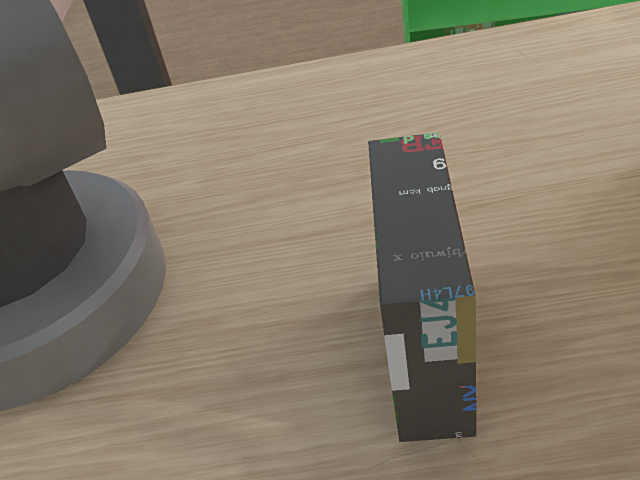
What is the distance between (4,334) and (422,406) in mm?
169

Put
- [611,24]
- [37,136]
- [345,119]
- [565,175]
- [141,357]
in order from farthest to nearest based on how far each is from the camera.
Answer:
[611,24] > [345,119] > [565,175] > [141,357] > [37,136]

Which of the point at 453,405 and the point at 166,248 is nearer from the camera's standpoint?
the point at 453,405

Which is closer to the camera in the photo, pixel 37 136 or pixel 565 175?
pixel 37 136

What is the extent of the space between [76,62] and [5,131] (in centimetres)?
3.5

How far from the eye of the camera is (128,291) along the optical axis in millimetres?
298

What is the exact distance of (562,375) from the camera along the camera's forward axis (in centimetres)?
26.1

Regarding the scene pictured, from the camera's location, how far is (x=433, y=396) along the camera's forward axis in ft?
0.758

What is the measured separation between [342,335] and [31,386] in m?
0.131

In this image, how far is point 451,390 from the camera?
22.9cm

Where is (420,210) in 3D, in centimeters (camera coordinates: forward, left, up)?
(23.0, -3.4, 1.0)

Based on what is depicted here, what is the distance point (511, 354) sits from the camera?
0.272 m

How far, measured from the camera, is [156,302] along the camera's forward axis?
0.321m

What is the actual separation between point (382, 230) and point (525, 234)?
0.407ft

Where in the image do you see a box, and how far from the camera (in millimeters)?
[424, 289], 202 millimeters

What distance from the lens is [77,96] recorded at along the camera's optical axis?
0.252 meters

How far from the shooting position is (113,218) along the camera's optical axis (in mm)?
323

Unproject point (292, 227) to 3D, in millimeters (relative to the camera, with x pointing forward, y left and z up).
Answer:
(353, 14, 6)
